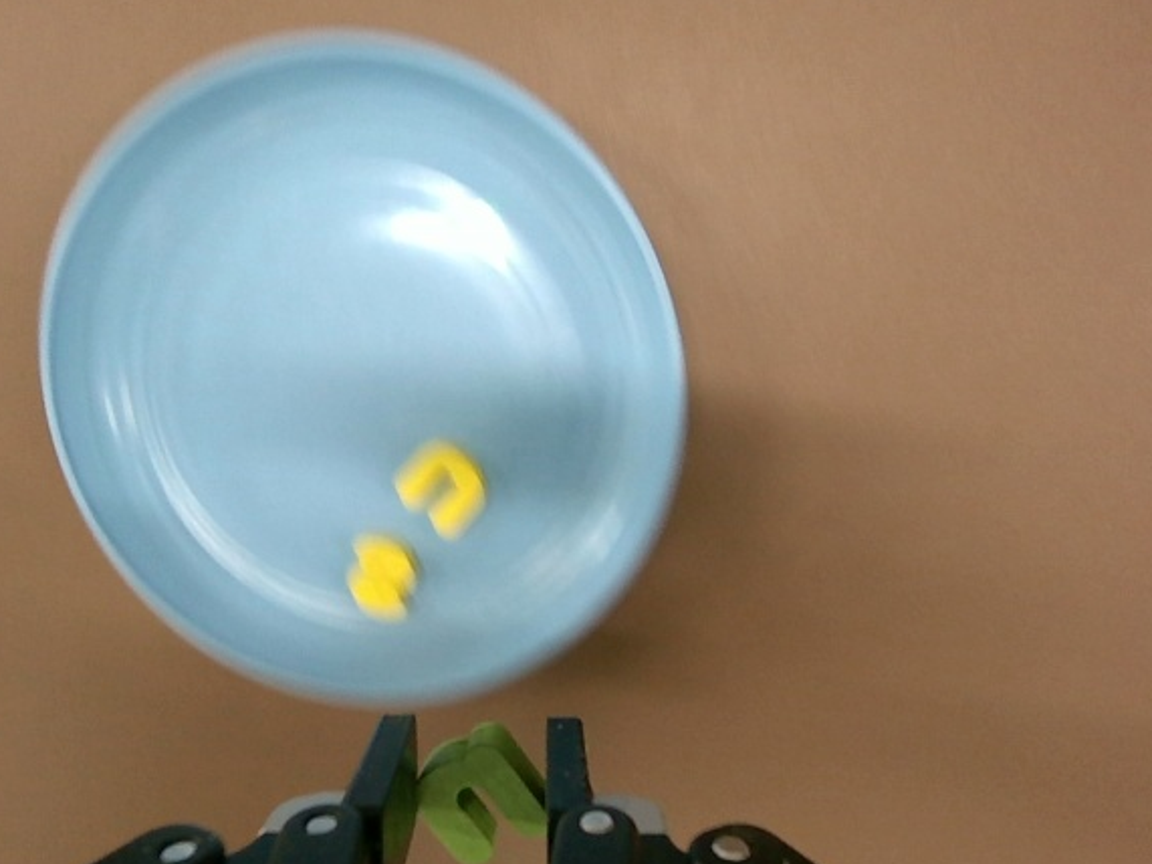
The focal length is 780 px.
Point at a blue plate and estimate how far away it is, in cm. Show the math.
Location: (343, 255)
Endpoints: (227, 55), (496, 684)
Apparent size = sqrt((496 - 227)^2 + (684 - 55)^2) = 684 px
Physical size: about 19.9 cm
Depth = focal length * physical size / apparent size = 780 * 19.9 / 684 = 22.7 cm
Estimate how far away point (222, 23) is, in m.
0.235
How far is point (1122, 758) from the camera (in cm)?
26.1
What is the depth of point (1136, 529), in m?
0.243
